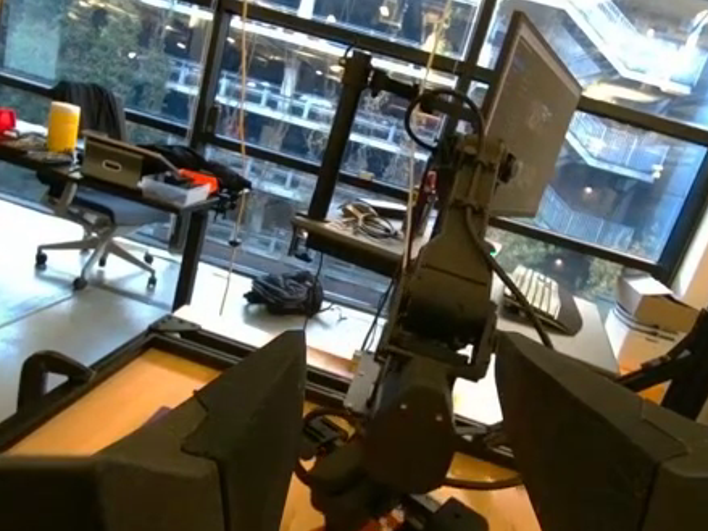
5.1 metres — is the surface at (637, 333) closer than that to the camera? True or false?
true
2 metres — is the surface at (20, 16) closer than that to the camera? True or false?
false
1.5 metres — is the surface at (110, 362) closer than that to the camera? True or false?
true
7 metres — is the surface at (186, 4) closer than that to the camera? True or false?
true
